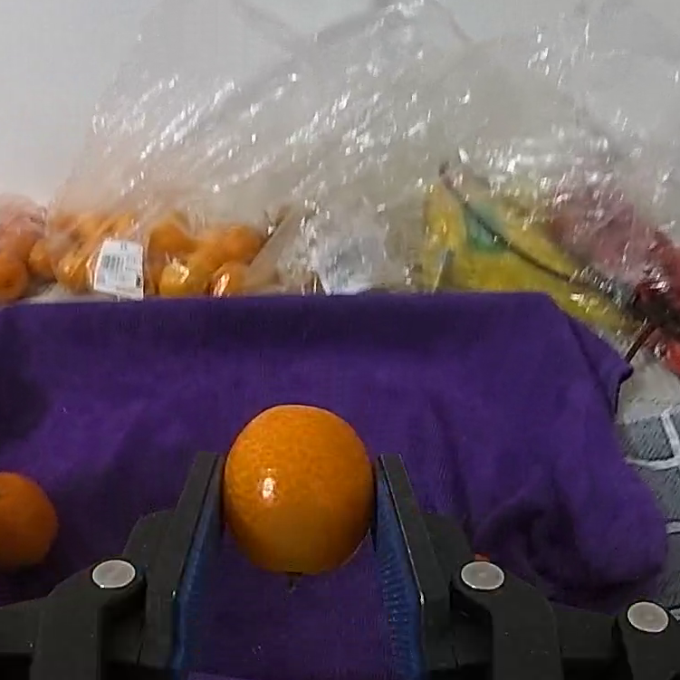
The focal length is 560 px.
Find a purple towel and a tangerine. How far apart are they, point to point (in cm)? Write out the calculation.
Purple towel: pixel (491, 392), depth ≈ 26.4 cm
Tangerine: pixel (299, 470), depth ≈ 10.3 cm
Gap in the image plane ≈ 9.6 cm
Depth gap = 26.4 - 10.3 = 16.1 cm
Distance = √(gap in the image plane² + depth gap²) = √(9.6² + 16.1²) = 18.7 cm
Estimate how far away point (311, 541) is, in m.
0.10
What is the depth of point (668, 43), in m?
0.20
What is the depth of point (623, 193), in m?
0.26
